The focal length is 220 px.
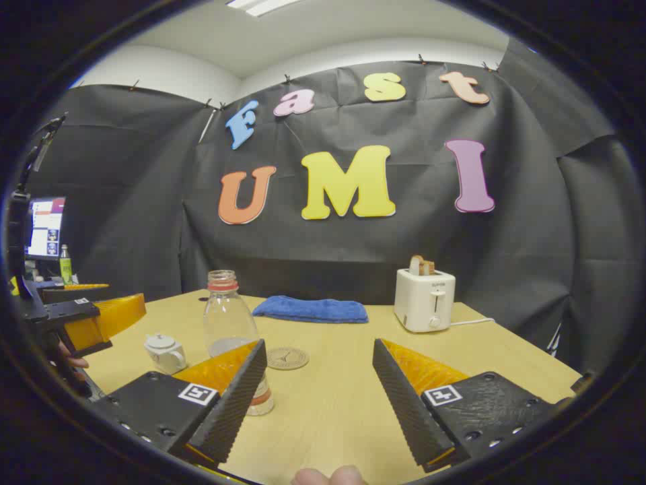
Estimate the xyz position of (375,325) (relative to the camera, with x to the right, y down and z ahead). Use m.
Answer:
(0.145, 0.258, 0.541)

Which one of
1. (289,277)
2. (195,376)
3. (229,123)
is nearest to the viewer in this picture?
(195,376)

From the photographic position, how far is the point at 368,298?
0.740 metres

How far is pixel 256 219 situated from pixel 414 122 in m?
0.825

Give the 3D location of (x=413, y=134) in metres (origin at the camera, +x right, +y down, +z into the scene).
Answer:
(0.348, -0.476, 0.685)

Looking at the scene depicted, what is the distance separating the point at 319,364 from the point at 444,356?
0.818 feet

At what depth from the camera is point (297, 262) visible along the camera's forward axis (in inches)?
32.30

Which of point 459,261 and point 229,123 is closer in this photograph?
point 459,261

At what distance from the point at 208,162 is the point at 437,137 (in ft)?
4.225

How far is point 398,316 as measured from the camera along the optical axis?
1.874ft

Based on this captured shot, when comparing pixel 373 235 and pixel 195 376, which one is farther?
pixel 373 235

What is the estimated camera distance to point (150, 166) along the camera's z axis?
0.989 metres

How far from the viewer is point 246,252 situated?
91.8cm

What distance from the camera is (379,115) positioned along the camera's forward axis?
0.765 m

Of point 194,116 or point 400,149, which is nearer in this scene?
point 400,149

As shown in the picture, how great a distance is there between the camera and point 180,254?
1154 mm

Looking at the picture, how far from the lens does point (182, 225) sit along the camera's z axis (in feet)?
3.864

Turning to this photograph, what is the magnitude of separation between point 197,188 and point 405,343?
1368mm

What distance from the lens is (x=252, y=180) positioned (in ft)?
3.226

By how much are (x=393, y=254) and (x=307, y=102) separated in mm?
998

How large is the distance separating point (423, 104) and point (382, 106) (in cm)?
18.9

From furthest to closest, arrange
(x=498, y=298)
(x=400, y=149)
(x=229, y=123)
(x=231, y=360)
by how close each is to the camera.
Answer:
1. (x=229, y=123)
2. (x=400, y=149)
3. (x=498, y=298)
4. (x=231, y=360)

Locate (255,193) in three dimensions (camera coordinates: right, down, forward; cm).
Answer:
(-31.7, -26.1, 95.8)
